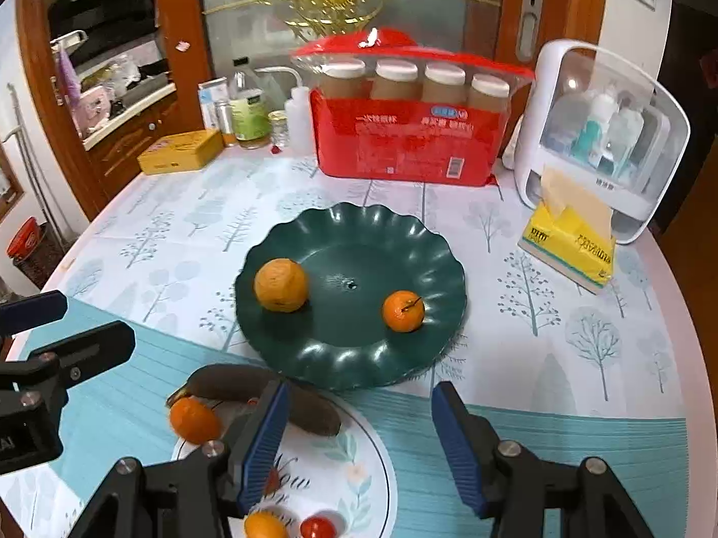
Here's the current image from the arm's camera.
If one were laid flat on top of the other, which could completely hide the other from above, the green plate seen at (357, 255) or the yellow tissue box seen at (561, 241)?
the green plate

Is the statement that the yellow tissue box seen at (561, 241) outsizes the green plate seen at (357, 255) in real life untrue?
yes

